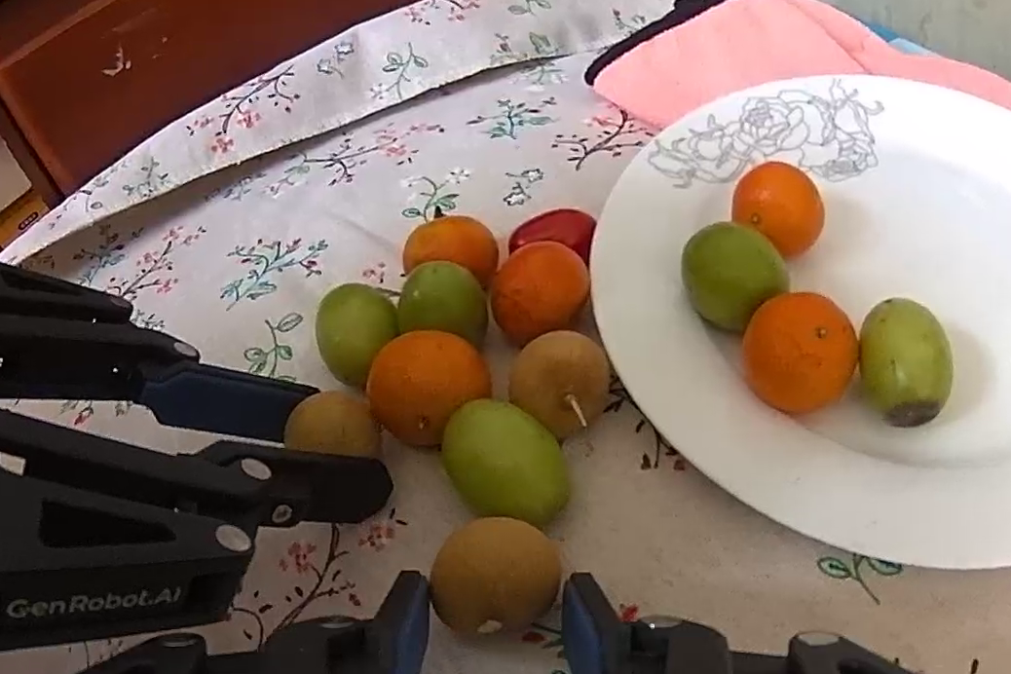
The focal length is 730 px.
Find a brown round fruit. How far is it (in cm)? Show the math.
Position in the image: (328, 421)
Opposite edges: (288, 418), (379, 427)
Apparent span = √((379 − 288)² + (427 − 418)²) = 91 px
Actual span ≈ 2.5 cm
Distance from the camera = focal length × actual span ÷ apparent span = 730 × 2.5 ÷ 91 = 20.1 cm
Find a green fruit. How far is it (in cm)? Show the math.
Position in the image: (501, 456)
Opposite edges: (443, 448), (567, 475)
Apparent span = √((567 − 443)² + (475 − 448)²) = 127 px
Actual span ≈ 3.2 cm
Distance from the camera = focal length × actual span ÷ apparent span = 730 × 3.2 ÷ 127 = 18.4 cm
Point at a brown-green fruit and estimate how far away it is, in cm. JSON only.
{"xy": [496, 575], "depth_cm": 14.0}
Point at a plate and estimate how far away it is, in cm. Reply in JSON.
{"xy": [955, 205], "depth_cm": 20.8}
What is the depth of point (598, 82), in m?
0.296
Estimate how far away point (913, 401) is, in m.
0.155
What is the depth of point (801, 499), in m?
0.161
